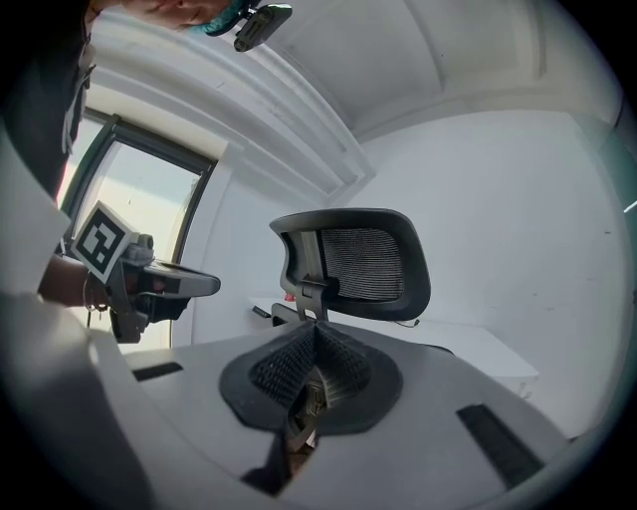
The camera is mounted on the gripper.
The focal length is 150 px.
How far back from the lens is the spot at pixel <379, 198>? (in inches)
Somewhere near 43.2 in.
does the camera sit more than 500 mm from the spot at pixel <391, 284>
no
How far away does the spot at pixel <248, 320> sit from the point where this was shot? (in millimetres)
Its depth is about 892 mm.
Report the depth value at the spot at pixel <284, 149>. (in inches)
42.3 in from the camera.
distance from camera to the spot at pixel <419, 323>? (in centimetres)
68.0 cm.
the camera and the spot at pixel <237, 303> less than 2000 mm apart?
yes
